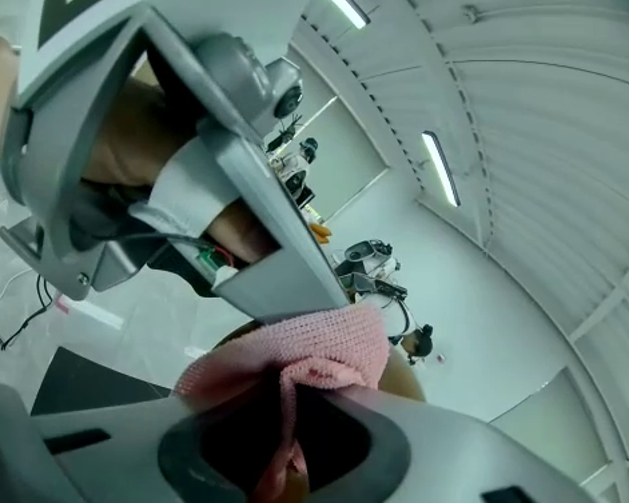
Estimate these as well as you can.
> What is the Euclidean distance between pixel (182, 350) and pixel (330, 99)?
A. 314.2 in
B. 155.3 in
B.
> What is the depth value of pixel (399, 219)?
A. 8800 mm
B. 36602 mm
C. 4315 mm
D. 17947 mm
C.
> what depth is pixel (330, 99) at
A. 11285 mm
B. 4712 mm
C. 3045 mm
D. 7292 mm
C.
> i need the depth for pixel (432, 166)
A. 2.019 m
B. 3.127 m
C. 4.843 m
B.
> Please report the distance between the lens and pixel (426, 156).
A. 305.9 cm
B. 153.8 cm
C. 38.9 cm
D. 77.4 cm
A.
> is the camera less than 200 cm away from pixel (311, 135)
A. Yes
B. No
B.
